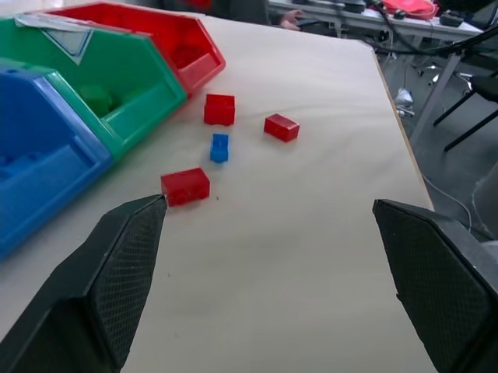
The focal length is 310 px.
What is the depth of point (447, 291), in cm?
6.6
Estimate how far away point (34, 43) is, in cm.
30.6
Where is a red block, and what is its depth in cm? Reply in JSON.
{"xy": [184, 186], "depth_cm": 22.0}
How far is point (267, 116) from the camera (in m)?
0.349
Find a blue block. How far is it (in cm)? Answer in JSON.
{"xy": [220, 139], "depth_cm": 28.0}
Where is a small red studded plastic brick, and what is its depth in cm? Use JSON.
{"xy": [220, 106], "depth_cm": 31.5}
